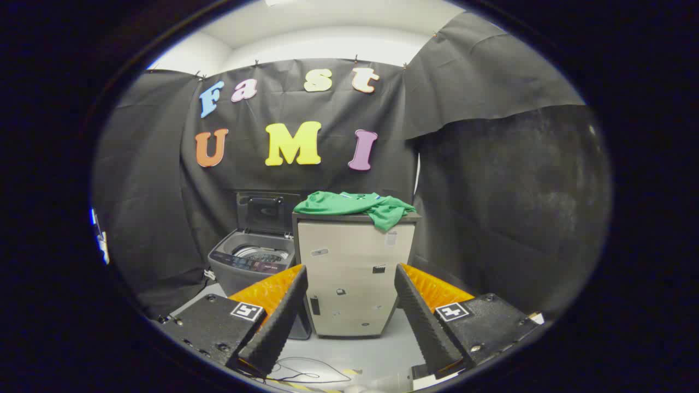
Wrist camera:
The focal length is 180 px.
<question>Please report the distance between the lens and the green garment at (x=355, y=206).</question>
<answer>51.9cm</answer>
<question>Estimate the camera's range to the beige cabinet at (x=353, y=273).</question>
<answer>57.2cm</answer>
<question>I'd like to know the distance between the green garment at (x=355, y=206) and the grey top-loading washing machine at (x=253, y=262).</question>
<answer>52.2cm</answer>
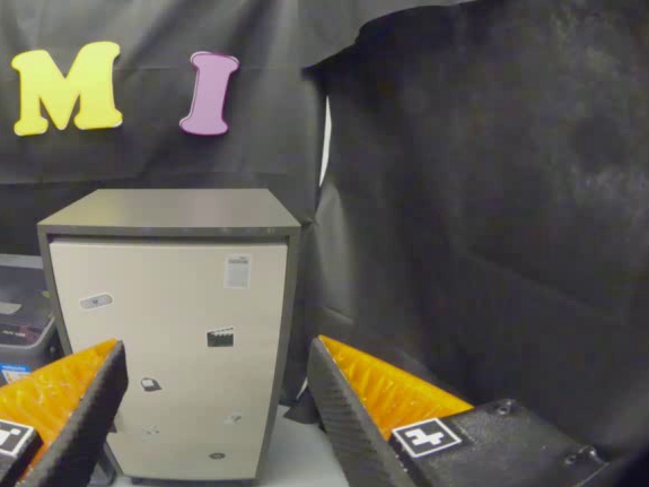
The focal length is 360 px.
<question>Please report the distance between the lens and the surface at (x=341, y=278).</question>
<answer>63.5cm</answer>
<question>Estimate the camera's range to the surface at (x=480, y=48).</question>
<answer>34.4cm</answer>
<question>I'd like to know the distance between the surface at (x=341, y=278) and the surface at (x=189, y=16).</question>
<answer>56.2cm</answer>
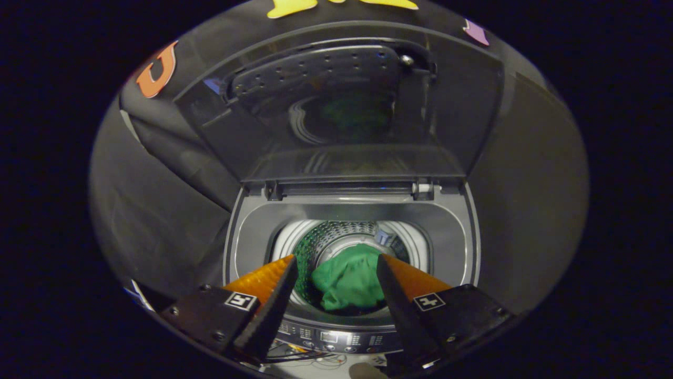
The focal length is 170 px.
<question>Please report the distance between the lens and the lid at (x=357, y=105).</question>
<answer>13.4cm</answer>
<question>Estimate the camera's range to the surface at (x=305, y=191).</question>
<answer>23.6cm</answer>
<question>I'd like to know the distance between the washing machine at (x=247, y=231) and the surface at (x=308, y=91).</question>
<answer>23.8cm</answer>
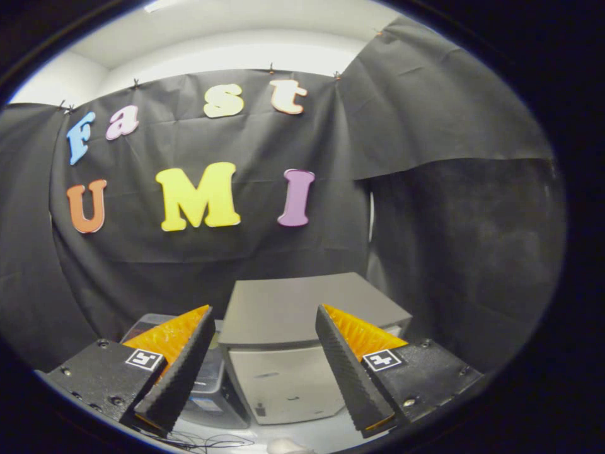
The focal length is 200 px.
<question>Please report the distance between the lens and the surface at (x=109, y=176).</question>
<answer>31.4cm</answer>
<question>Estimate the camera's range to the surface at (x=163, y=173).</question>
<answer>36.0cm</answer>
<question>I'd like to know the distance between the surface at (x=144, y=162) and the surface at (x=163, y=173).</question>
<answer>6.8cm</answer>
